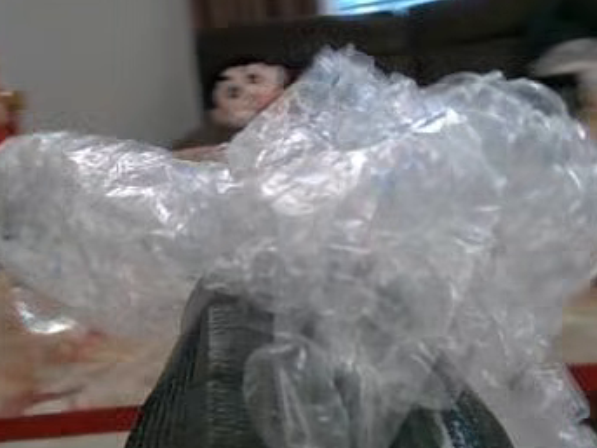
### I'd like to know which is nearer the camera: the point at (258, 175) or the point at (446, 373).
the point at (446, 373)

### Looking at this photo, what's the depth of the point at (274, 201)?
8.6 cm

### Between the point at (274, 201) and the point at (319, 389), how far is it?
2.8 cm

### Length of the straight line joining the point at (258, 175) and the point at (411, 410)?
3.9 cm

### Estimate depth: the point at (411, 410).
6.6 cm

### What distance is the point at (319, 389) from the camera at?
6.5 cm

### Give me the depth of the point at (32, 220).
11.4 cm

